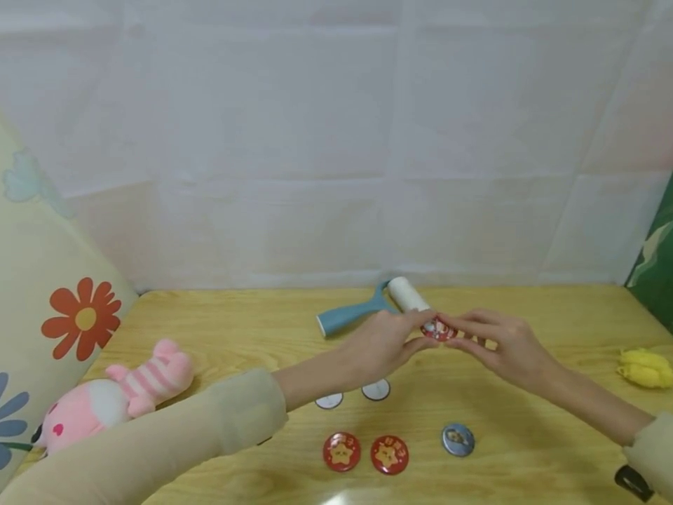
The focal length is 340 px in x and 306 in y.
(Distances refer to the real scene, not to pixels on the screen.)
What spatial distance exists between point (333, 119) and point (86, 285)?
492 mm

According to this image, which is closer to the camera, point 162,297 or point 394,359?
point 394,359

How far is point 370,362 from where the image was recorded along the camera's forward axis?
1.170 feet

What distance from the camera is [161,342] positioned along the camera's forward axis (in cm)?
54.4

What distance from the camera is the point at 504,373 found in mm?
380

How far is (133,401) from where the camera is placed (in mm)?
464

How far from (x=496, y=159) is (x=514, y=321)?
0.293 metres

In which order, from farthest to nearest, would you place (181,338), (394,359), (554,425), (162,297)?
(162,297) → (181,338) → (554,425) → (394,359)

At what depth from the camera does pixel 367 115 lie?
19.68 inches

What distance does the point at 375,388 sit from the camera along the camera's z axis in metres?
0.521

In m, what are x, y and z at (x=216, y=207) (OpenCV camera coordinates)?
(-0.206, -0.086, 0.601)

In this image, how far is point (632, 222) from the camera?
61.3 centimetres

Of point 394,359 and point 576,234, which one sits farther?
point 576,234

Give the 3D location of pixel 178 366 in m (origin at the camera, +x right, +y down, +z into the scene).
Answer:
(-0.227, 0.182, 0.503)

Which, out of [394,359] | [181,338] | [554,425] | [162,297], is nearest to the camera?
[394,359]

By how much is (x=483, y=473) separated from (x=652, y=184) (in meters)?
0.595

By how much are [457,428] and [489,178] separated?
0.424 m

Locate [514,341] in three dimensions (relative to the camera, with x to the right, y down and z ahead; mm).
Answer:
(200, 111, 375)

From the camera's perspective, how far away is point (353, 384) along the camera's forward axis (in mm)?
349

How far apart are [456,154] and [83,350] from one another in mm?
695

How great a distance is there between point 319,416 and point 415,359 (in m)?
0.184

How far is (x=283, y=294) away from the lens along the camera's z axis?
2.333ft

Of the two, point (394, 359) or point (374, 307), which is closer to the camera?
point (394, 359)
